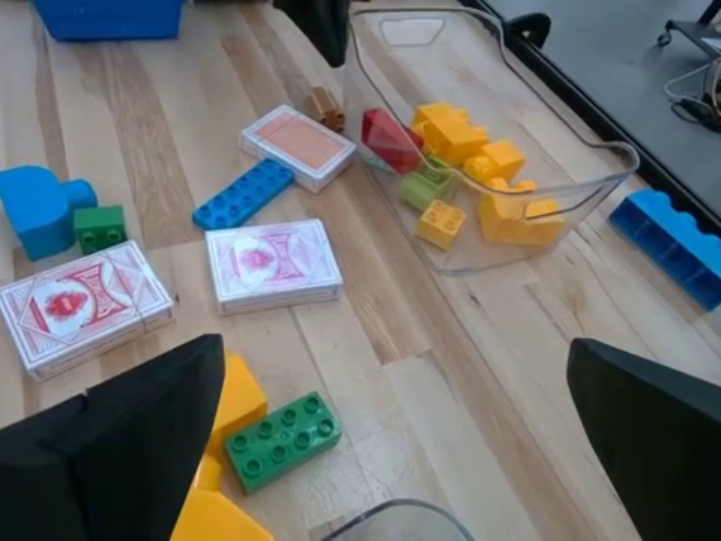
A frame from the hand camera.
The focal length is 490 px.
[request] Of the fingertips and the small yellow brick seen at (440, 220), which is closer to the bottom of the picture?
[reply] The fingertips are nearer the bottom of the picture than the small yellow brick seen at (440, 220).
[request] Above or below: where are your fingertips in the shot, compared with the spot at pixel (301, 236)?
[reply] The fingertips appear below the spot at pixel (301, 236) in the shot.
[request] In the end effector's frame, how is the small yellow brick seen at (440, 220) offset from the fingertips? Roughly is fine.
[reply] Go 6 centimetres to the right, 5 centimetres down and 30 centimetres forward.
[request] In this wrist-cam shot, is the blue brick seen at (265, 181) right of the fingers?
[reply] no
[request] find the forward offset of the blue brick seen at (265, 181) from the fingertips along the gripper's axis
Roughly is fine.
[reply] 33 centimetres ahead.
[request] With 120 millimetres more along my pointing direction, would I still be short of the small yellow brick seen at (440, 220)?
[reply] yes
